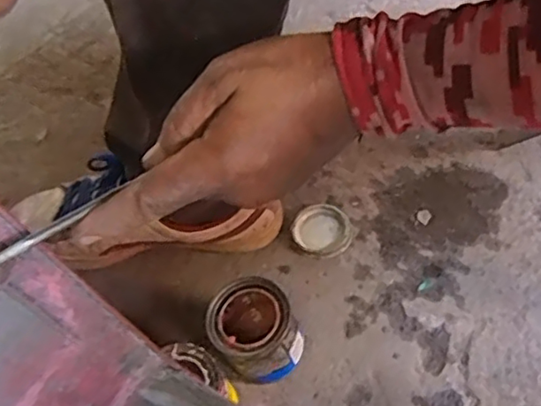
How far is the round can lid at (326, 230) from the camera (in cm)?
62.6
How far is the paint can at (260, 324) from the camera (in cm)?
53.6
